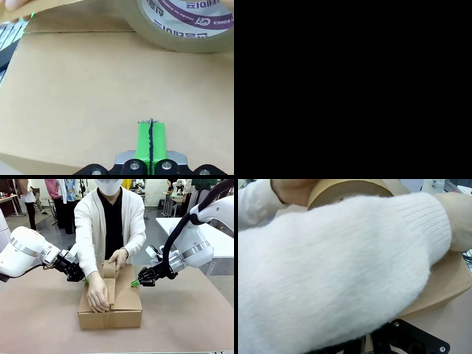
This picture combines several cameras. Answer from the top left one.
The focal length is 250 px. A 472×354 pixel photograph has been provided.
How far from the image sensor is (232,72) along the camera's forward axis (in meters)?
0.186

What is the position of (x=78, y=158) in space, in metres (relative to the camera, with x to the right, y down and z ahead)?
(-0.028, 0.050, 0.169)

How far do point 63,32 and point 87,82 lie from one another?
72mm

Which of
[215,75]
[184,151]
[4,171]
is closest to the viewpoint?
[184,151]

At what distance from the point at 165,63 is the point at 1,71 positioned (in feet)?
1.666

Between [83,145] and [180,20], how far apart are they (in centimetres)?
12.5

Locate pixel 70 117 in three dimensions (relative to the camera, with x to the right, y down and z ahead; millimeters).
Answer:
(-37, 24, 189)

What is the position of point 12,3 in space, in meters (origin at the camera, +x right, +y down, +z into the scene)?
(-0.106, -0.081, 0.220)

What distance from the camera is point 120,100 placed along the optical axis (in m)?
0.190

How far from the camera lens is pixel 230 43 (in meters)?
0.192

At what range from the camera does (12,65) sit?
23.1 centimetres

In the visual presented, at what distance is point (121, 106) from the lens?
7.34 inches

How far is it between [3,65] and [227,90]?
0.550 m

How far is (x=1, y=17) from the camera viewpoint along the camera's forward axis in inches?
9.55

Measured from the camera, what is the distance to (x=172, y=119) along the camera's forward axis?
0.174 metres

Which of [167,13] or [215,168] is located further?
[167,13]

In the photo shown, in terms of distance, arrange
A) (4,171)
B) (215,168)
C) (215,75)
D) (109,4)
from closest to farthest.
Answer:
(215,168), (215,75), (109,4), (4,171)

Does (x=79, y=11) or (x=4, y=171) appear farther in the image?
(x=4, y=171)

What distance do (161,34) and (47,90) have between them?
107mm

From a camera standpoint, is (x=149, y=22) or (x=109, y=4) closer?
(x=149, y=22)

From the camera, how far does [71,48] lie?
0.230 m

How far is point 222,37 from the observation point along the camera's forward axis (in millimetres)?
188

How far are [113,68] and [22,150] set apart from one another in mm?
102
